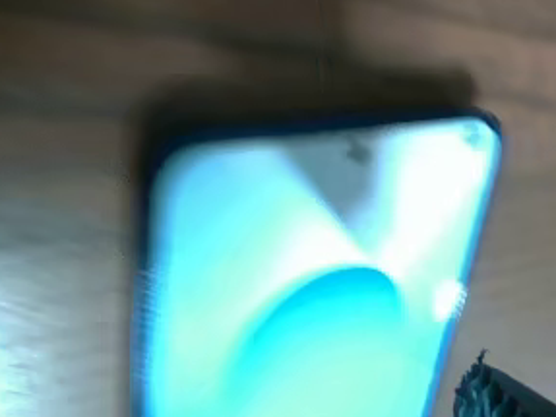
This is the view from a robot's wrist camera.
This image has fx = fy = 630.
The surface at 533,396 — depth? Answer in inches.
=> The surface at 533,396 sits about 3.5 inches away.
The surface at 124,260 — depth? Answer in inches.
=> The surface at 124,260 sits about 4.0 inches away.
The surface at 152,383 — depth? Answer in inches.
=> The surface at 152,383 sits about 4.2 inches away.
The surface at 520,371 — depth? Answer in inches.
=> The surface at 520,371 sits about 7.7 inches away.
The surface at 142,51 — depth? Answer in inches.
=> The surface at 142,51 sits about 3.5 inches away.
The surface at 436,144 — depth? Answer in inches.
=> The surface at 436,144 sits about 4.7 inches away.
